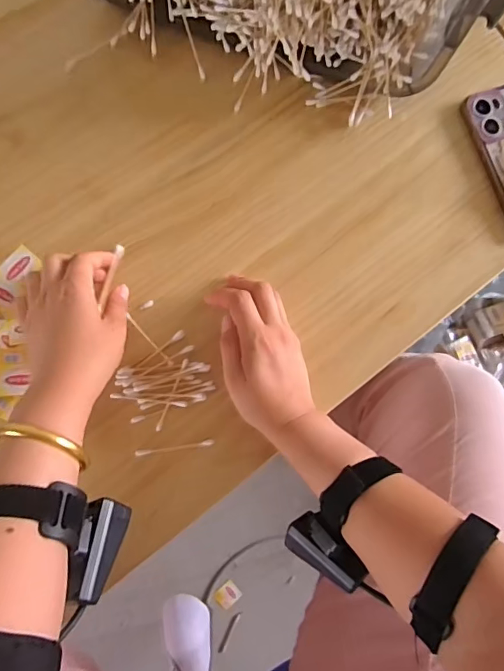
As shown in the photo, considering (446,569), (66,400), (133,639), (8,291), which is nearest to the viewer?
(446,569)

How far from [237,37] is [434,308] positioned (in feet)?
1.075

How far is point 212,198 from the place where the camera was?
48.5 centimetres

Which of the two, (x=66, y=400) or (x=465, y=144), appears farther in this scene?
(x=465, y=144)

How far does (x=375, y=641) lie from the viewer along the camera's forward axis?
0.401m

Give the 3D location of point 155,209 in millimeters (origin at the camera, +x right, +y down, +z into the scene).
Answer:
(-94, -124, 483)

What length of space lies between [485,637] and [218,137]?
47.2 centimetres

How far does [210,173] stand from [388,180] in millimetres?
185

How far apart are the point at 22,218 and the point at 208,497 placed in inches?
12.67

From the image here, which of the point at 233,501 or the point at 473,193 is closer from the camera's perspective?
the point at 473,193

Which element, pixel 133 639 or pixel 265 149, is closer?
pixel 265 149

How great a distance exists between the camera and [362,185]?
500 mm

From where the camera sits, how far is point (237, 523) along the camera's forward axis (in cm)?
92.5

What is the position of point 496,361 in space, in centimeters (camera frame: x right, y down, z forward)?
(44.7, 4.8, 84.7)

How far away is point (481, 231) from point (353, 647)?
0.429 m

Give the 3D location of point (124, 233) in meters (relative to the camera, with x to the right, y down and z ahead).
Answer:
(-0.123, -0.098, 0.474)

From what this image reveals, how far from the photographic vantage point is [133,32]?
0.493 metres

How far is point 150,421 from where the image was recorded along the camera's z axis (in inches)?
17.46

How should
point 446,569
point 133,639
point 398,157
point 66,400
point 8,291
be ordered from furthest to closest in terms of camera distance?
point 133,639 > point 398,157 > point 8,291 > point 66,400 > point 446,569

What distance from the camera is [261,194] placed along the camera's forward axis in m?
0.487

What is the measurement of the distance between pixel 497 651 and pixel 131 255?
41.9cm

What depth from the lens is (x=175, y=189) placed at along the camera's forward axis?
48.7 cm

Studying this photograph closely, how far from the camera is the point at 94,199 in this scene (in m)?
0.483
